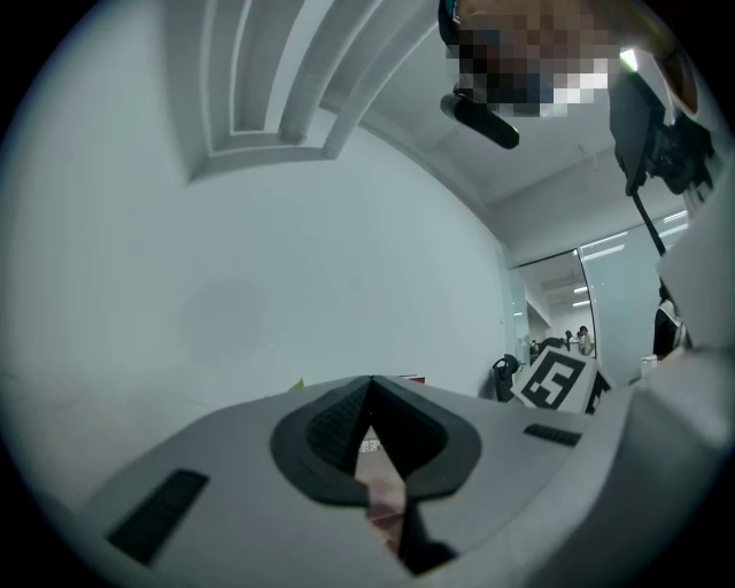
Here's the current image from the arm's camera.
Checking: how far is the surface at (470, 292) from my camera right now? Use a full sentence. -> Relative to the camera, the surface at (470, 292) sits at a depth of 118.8 centimeters.
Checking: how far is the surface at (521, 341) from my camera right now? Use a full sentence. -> Relative to the camera, the surface at (521, 341) sits at a depth of 159.1 centimeters.
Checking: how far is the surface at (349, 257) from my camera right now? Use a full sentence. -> Relative to the camera, the surface at (349, 257) sits at a depth of 70.4 centimeters.
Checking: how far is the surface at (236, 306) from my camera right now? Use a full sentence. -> Relative to the camera, the surface at (236, 306) sits at a depth of 45.0 centimeters.
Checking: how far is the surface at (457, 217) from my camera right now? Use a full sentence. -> Relative to the camera, the surface at (457, 217) sits at a depth of 142.3 centimeters.
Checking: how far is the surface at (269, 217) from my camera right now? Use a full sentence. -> Relative to the camera, the surface at (269, 217) sits at a depth of 56.1 centimeters.
